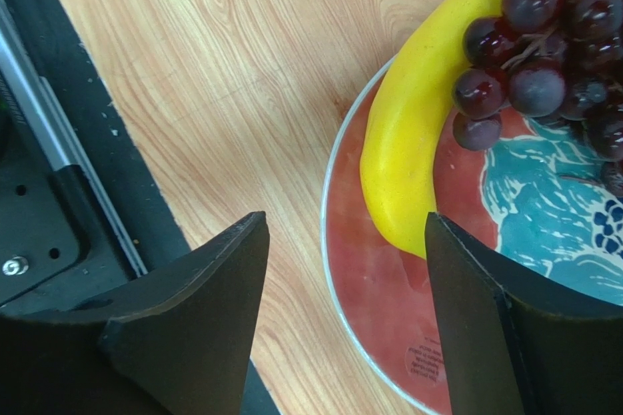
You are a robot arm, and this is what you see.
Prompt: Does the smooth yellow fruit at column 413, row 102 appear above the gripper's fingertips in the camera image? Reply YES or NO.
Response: YES

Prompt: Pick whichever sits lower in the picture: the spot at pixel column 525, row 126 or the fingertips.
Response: The fingertips

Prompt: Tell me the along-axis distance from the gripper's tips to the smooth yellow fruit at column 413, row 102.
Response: Approximately 5.8 centimeters

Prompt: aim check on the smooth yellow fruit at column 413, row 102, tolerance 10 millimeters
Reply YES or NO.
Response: NO

